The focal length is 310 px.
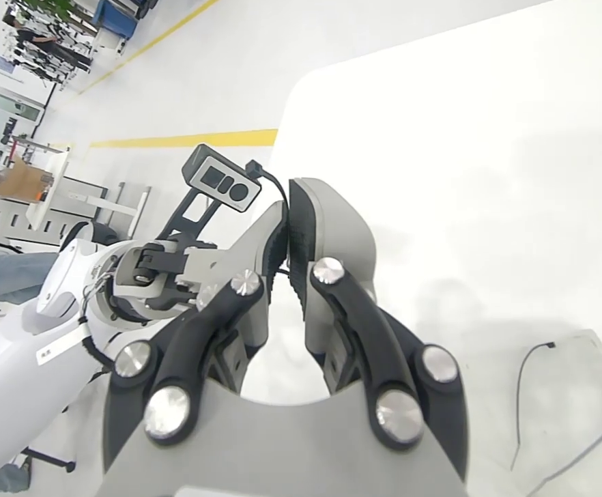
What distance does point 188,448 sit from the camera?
0.061 metres

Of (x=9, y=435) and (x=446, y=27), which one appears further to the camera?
(x=446, y=27)

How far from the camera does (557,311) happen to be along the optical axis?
9.80 inches

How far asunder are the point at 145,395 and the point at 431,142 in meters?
0.348

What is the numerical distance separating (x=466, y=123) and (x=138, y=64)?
475.5 cm

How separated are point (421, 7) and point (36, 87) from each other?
6674mm

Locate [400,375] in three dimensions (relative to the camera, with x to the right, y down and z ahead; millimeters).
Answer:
(21, 26, 70)

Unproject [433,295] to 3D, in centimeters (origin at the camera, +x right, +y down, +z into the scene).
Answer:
(12.4, 4.1, 30.4)

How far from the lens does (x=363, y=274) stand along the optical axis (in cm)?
9.7

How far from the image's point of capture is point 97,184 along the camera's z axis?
11.379 feet

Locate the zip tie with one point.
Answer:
(284, 270)

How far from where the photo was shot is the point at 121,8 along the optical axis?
3.886m

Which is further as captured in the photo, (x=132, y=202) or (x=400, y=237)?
(x=132, y=202)

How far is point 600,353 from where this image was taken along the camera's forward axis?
0.233 meters

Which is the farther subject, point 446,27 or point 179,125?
point 179,125

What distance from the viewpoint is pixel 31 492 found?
260.8 centimetres

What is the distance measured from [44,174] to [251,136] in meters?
1.618

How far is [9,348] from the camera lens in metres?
0.270
